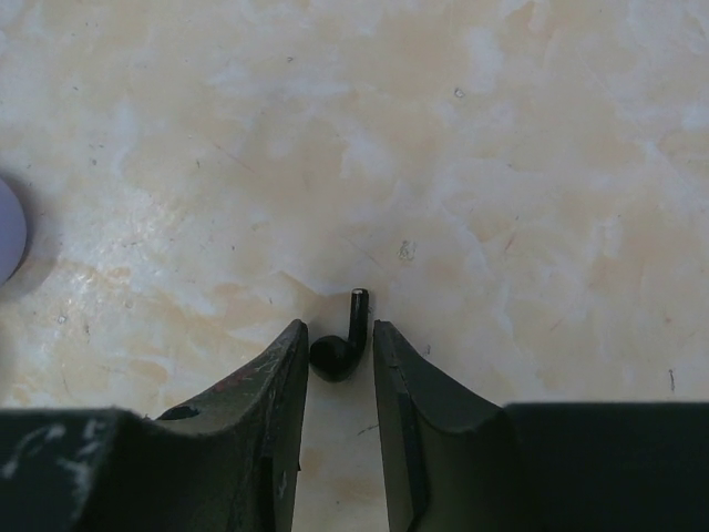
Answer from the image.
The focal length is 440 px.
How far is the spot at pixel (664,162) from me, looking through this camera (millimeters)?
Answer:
159 mm from the camera.
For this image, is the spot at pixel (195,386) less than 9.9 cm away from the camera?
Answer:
No
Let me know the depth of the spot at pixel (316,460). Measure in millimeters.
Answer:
That's 149 mm.
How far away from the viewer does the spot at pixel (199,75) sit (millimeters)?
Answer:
The depth is 159 mm.
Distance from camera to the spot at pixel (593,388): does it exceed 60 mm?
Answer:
Yes
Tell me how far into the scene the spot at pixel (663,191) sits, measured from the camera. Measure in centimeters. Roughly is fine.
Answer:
Around 16 cm.
